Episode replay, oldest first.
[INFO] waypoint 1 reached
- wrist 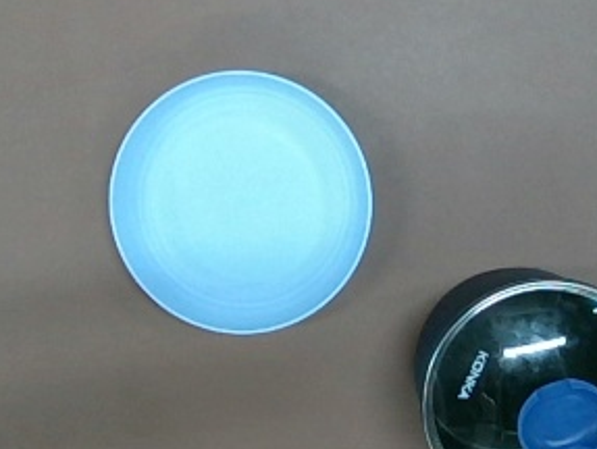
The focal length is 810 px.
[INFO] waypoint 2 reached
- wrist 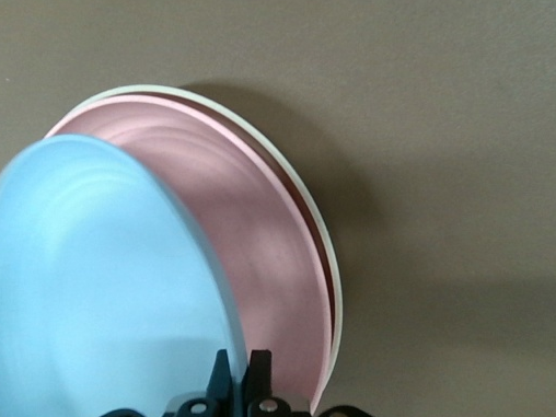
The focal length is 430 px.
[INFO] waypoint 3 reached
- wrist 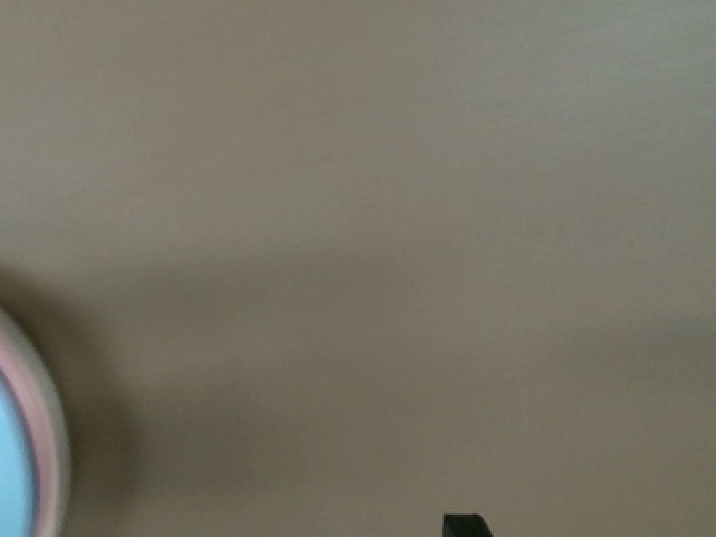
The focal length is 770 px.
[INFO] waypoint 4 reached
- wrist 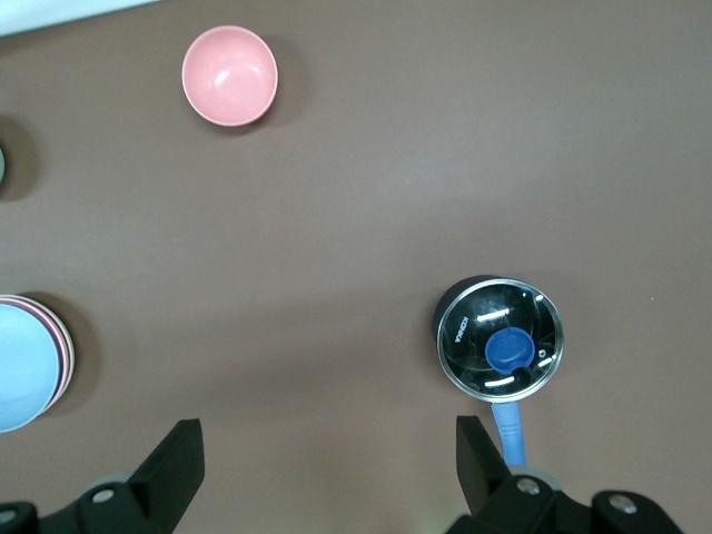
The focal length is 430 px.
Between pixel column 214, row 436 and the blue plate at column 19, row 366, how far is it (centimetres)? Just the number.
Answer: 31.8
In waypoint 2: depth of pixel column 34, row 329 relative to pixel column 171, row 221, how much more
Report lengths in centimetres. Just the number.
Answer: 4.2
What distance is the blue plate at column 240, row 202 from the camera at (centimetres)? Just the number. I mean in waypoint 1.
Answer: 62.8
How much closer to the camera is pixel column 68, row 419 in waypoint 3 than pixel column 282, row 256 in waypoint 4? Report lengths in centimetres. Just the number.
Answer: 29.9
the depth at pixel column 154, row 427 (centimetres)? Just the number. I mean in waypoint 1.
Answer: 64.9
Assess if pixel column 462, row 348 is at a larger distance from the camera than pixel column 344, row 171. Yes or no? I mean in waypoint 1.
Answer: No
